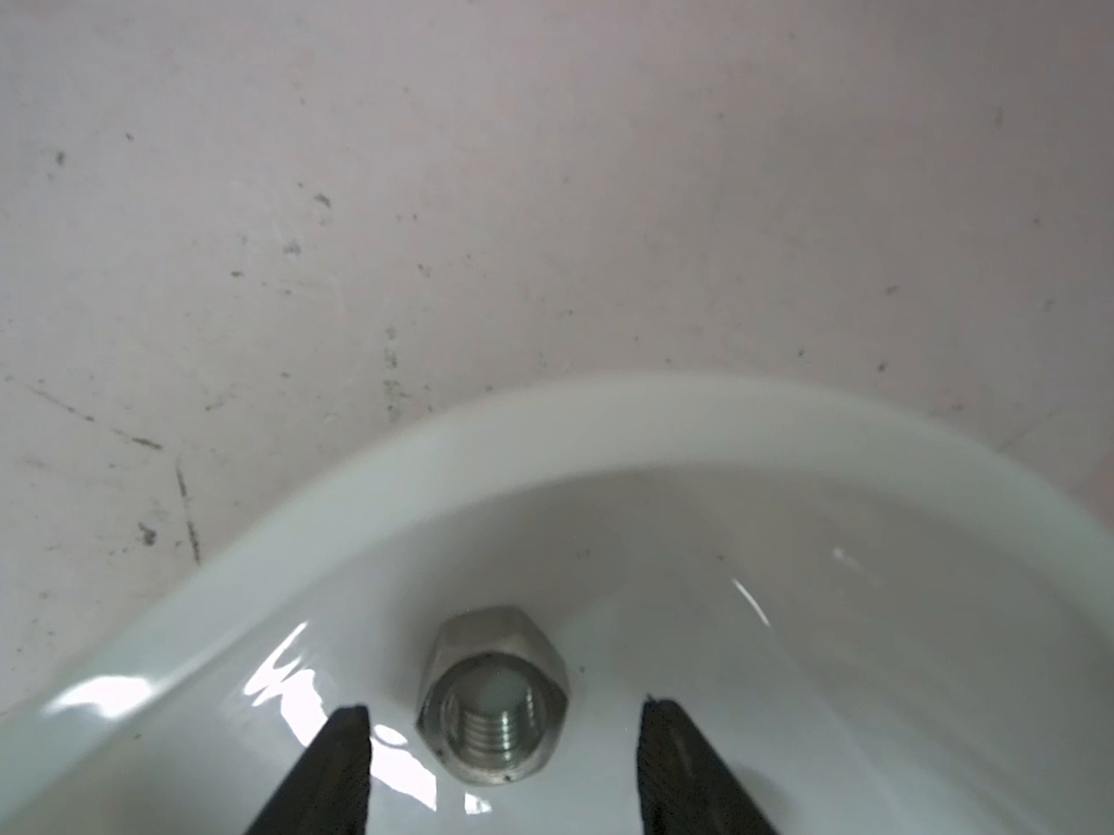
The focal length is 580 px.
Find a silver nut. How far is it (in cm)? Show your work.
Pixel: (493, 680)
Opposite edges: (422, 678), (564, 713)
Span in pixels = √((564 − 422)² + (713 − 678)²) = 146 px
Physical span ≈ 2.6 cm
Distance = focal length × physical span ÷ span in pixels = 580 × 2.6 ÷ 146 = 10.3 cm
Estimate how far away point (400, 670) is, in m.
0.107
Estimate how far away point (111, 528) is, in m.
0.103
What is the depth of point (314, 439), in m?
0.103
